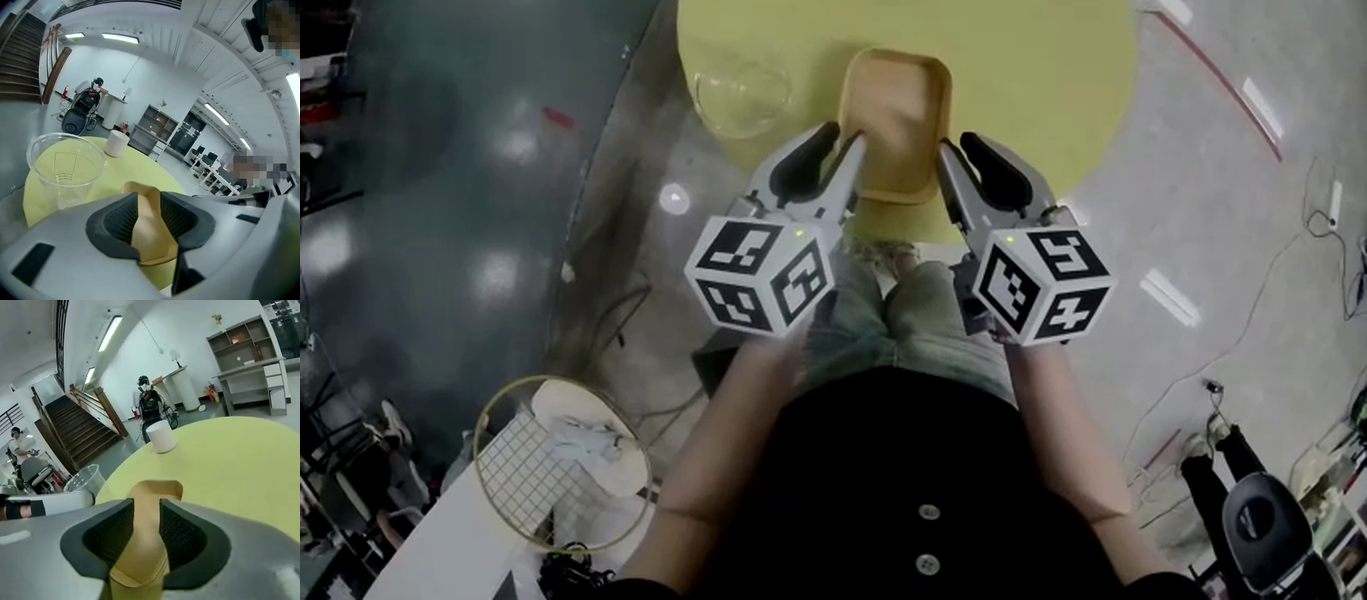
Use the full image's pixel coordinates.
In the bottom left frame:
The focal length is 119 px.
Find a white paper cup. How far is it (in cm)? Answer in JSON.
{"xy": [160, 436], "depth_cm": 37.7}
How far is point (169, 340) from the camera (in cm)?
183.3
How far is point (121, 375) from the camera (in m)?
3.376
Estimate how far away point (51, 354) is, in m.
4.113
